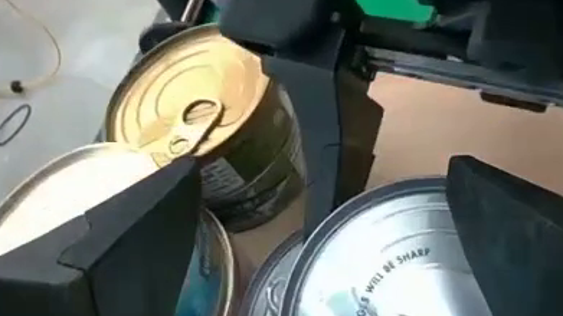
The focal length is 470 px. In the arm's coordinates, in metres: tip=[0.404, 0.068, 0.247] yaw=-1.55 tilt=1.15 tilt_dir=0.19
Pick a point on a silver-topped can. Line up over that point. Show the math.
Silver-topped can: at (383, 290)
Going straight down, the gripper lands at: (359, 234)
Error right in the picture ≈ 0.004 m
Error up in the picture ≈ -0.017 m
Picture right, in the arm's axes = (cos(yaw), sin(yaw)) = (cos(-1.55), sin(-1.55)) = (0.021, -1.000)
Picture up, in the arm's axes = (-sin(yaw), cos(yaw)) = (1.000, 0.021)
Move = error right · picture right + error up · picture up = 0.004 · (0.021, -1.000) + (-0.017) · (1.000, 0.021) = (-0.017, -0.004) m
Goal = tip + move = (0.404, 0.068) + (-0.017, -0.004) = (0.387, 0.064) m
Distance to move = √((-0.017)² + (-0.004)²) = 0.017 m
Lined up already (within 0.02 m)? 0.017 < 0.02, so yes
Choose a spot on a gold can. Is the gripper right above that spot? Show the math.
Gold can: at (197, 104)
Going straight down, the gripper lands at: (359, 234)
Error right in the picture ≈ -0.061 m
Error up in the picture ≈ 0.069 m
Picture right, in the arm's axes = (cos(yaw), sin(yaw)) = (cos(-1.55), sin(-1.55)) = (0.021, -1.000)
Picture up, in the arm's axes = (-sin(yaw), cos(yaw)) = (1.000, 0.021)
Move = error right · picture right + error up · picture up = -0.061 · (0.021, -1.000) + 0.069 · (1.000, 0.021) = (0.068, 0.062) m
Goal = tip + move = (0.404, 0.068) + (0.068, 0.062) = (0.472, 0.130) m
Distance to move = √(0.068² + 0.062²) = 0.092 m
Lined up (within 0.02 m)? 0.092 ≥ 0.02, so no
